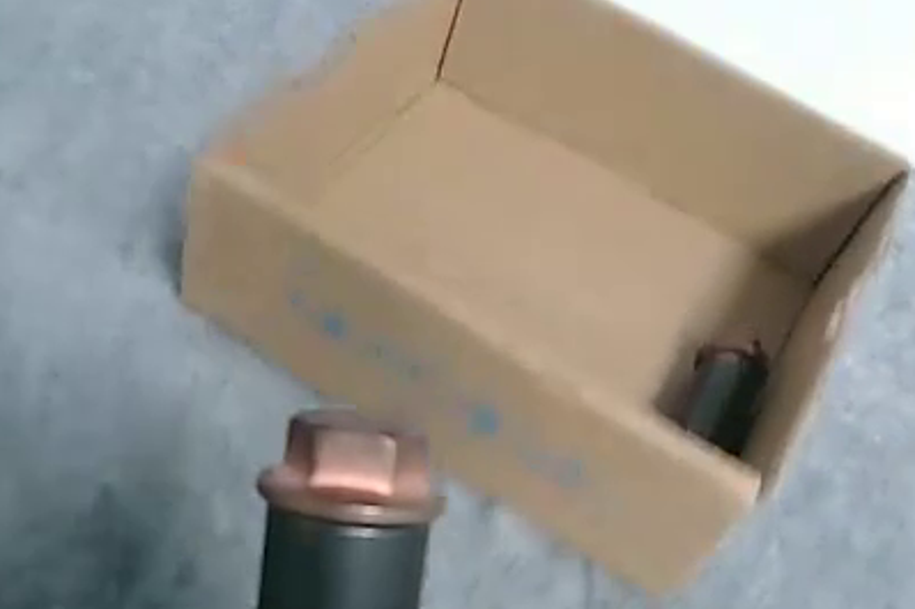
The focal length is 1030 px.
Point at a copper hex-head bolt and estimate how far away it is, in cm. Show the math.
Position in the image: (352, 469)
Edge pixels: (286, 452), (436, 487)
Size in the image = sqrt((436 - 286)^2 + (487 - 452)^2) = 154 px
Real size: about 1.7 cm
Depth = focal length * real size / size in the image = 1030 * 1.7 / 154 = 11.4 cm
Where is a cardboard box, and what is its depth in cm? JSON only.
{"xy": [490, 224], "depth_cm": 32.9}
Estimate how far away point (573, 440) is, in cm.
23.6
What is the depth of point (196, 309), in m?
0.28
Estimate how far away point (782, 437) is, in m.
0.24
